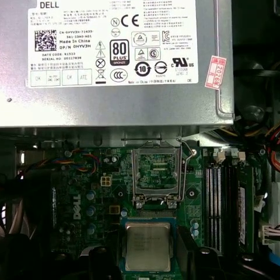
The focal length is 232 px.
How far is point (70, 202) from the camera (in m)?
0.245
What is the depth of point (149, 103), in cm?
10.4
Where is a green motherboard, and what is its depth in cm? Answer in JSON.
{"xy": [86, 199], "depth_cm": 24.4}
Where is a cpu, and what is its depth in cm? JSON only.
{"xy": [148, 247], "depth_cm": 15.1}
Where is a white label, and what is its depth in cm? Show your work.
Position in the image: (106, 49)
Edges: (28, 43), (196, 43)
Apparent size = 196 - 28 = 168 px
Real size ~ 7.7 cm
Depth = focal length * real size / apparent size = 232 * 7.7 / 168 = 10.6 cm
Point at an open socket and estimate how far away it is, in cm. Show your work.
Position in the image: (156, 171)
Edges: (157, 147), (157, 200)
Apparent size = 200 - 147 = 53 px
Real size ~ 5.4 cm
Depth = focal length * real size / apparent size = 232 * 5.4 / 53 = 23.6 cm
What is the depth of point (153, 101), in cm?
10.4
